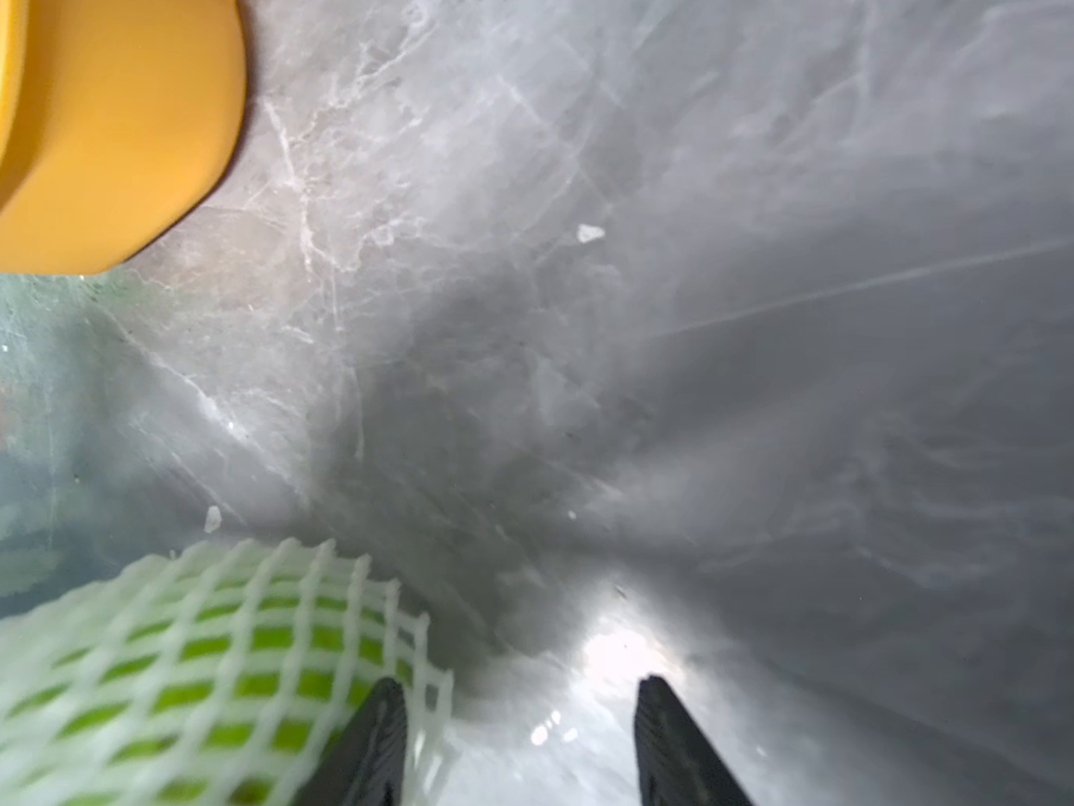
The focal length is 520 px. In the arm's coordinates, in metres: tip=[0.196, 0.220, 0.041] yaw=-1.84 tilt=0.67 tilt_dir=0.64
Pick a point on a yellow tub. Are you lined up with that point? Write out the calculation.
Yellow tub: at (41, 82)
Where the gripper would land if it went straight down: (587, 625)
Error right in the picture: about -0.116 m
Error up in the picture: about 0.120 m
Picture right, in the arm's axes = (cos(yaw), sin(yaw)) = (cos(-1.84), sin(-1.84)) = (-0.266, -0.964)
Picture up, in the arm's axes = (-sin(yaw), cos(yaw)) = (0.964, -0.266)
Move = error right * picture right + error up * picture up = -0.116 * (-0.266, -0.964) + 0.120 * (0.964, -0.266) = (0.147, 0.080) m
Goal = tip + move = (0.196, 0.220) + (0.147, 0.080) = (0.343, 0.300) m
Distance to move = sqrt(0.147^2 + 0.080^2) = 0.167 m
Lined up (within 0.02 m)? 0.167 >= 0.02, so no
